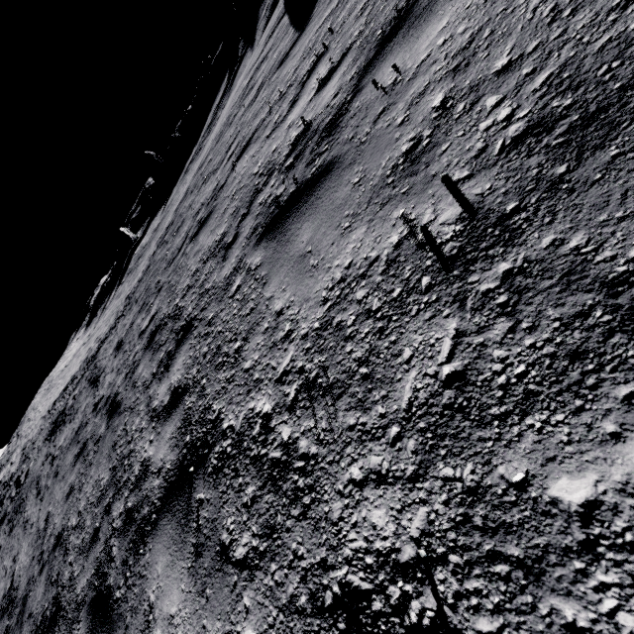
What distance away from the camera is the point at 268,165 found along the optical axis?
4.18m

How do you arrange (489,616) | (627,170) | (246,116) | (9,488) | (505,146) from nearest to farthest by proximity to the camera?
(489,616) → (627,170) → (505,146) → (246,116) → (9,488)

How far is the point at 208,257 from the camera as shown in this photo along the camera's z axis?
491 cm

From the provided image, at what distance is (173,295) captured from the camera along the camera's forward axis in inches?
235

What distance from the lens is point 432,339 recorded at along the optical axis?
49.2 inches

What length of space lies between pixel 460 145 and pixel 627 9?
2.09 feet

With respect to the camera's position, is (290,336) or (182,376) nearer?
(290,336)

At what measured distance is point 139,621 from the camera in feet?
7.43

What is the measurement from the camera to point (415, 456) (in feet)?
3.69

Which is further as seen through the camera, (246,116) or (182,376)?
(246,116)

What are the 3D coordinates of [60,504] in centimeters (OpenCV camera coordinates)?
(-581, 426, 719)

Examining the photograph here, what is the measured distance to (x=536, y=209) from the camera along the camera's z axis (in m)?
1.12

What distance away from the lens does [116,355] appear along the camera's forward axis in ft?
31.9

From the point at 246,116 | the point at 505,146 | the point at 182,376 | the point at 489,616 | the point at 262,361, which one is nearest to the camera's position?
the point at 489,616

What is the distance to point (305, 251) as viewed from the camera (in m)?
2.40

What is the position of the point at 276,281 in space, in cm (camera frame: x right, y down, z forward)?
(-33, -29, 260)

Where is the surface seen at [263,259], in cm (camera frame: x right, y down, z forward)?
(-52, -56, 305)

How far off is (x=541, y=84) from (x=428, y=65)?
1.02m

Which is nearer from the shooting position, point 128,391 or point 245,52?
point 128,391

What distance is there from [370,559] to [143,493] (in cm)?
302

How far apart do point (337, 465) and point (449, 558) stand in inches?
21.7

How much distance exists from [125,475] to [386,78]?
16.6 ft

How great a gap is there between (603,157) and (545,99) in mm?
430
